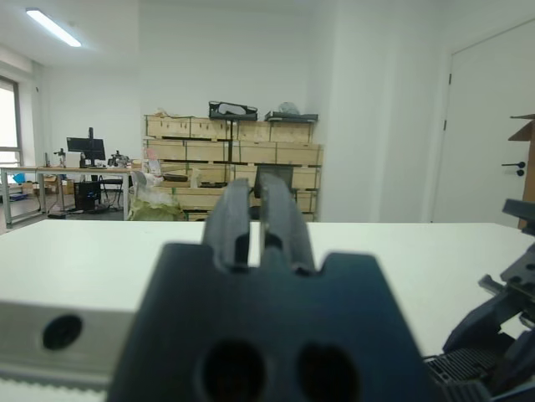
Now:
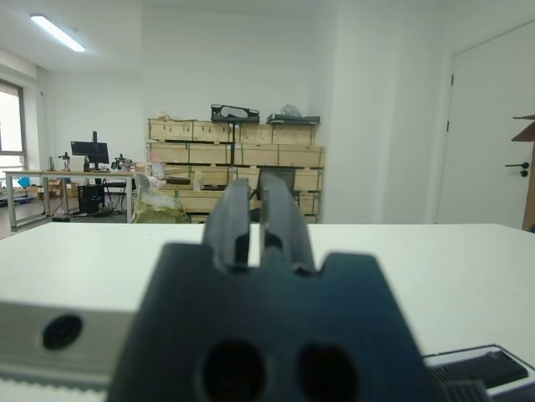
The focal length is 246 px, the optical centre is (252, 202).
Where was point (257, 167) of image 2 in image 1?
[255, 165]
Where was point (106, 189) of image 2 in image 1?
[102, 186]
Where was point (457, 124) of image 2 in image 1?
[454, 123]
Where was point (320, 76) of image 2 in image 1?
[319, 74]
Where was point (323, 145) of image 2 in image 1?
[321, 143]
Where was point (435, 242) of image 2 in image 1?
[433, 241]
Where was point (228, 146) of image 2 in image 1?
[226, 144]
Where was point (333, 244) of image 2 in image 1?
[331, 244]
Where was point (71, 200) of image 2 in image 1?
[67, 197]
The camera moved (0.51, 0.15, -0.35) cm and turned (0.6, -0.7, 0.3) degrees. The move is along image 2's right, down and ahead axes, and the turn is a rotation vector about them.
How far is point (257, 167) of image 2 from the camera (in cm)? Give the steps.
Match in image 1: (255, 165)
Lens distortion: small
With the camera's turn undone = (255, 165) rotated by (-0.6, 0.7, -0.3) degrees = (258, 168)
Disparity in x = 258 - 257 = 1 px, too small to triangulate
Estimated depth ≈ 278.1 cm
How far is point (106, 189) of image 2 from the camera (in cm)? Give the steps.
Match in image 1: (102, 186)
Lens distortion: small
With the camera's turn undone = (102, 186) rotated by (-0.6, 0.7, -0.3) degrees = (106, 189)
Disparity in x = 106 - 106 = 0 px, too small to triangulate
Estimated depth ≈ 417.8 cm
